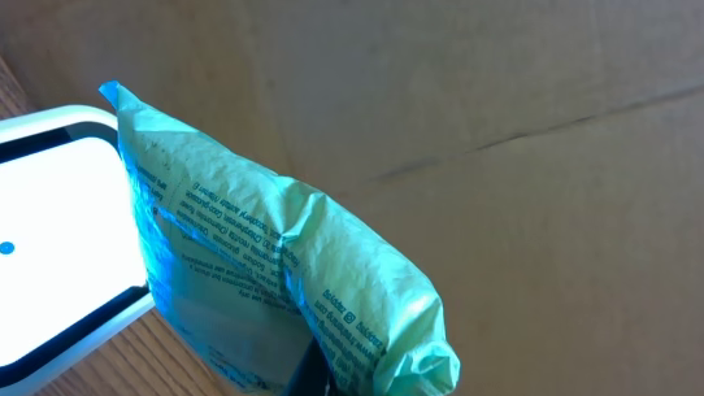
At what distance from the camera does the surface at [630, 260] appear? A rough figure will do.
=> approx. 24 centimeters
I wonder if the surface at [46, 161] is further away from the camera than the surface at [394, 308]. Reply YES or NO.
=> YES
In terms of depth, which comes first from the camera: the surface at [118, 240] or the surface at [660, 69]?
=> the surface at [118, 240]
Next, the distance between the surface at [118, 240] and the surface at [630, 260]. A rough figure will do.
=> approx. 27 centimeters
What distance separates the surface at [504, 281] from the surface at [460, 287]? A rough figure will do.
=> approx. 3 centimeters
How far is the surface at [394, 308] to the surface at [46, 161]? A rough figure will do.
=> approx. 15 centimeters
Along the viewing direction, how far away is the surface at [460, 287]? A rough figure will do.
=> approx. 27 centimeters
